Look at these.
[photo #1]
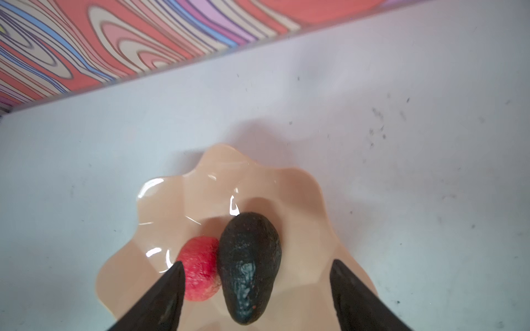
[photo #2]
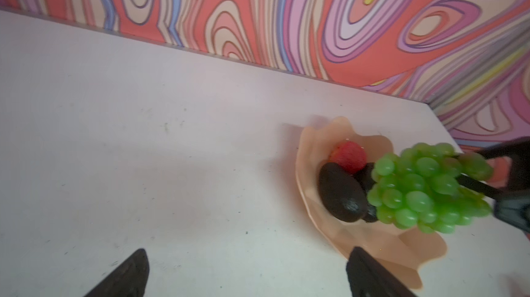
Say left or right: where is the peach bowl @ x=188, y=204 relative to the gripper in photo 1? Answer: left
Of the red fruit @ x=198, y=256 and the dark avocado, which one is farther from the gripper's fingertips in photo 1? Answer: red fruit
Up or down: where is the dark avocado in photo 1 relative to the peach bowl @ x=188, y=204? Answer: down
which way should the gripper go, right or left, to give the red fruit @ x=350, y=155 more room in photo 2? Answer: left
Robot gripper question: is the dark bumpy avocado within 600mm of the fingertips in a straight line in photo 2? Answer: Yes.
